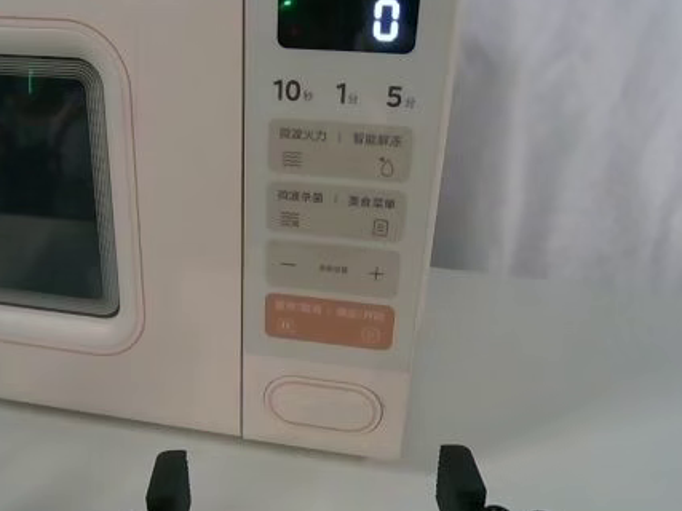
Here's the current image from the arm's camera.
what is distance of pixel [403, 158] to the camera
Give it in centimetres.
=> 25.6
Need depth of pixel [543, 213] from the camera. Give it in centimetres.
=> 62.9
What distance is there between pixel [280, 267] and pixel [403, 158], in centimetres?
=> 7.2
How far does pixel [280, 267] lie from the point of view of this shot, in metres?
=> 0.279
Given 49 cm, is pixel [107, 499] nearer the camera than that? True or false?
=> true
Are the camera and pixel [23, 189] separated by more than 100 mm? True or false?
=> true
